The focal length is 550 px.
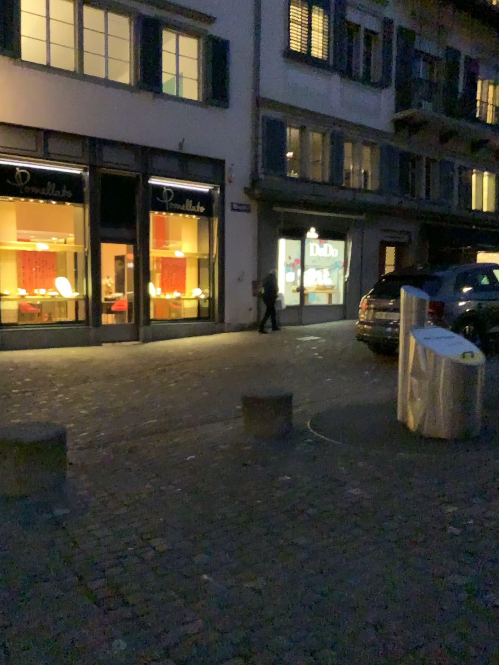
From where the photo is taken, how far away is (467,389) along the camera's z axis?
4.80m

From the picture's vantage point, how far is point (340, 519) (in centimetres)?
322

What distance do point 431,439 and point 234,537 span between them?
2369mm

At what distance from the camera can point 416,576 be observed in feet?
8.37

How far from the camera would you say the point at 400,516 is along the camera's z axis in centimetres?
322

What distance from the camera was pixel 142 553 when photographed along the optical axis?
2887 mm

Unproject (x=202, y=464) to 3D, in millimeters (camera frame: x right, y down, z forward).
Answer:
(-357, 1090, 4320)

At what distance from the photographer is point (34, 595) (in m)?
2.53

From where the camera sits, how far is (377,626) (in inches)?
86.8

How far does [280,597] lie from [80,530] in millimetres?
1359

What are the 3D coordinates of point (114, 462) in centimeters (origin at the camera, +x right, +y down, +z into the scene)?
(-107, 109, 441)

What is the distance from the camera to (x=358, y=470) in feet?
13.3

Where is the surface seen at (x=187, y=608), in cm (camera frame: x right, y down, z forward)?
(-26, 121, 237)

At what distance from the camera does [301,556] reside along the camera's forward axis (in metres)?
2.79

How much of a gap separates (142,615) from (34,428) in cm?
219
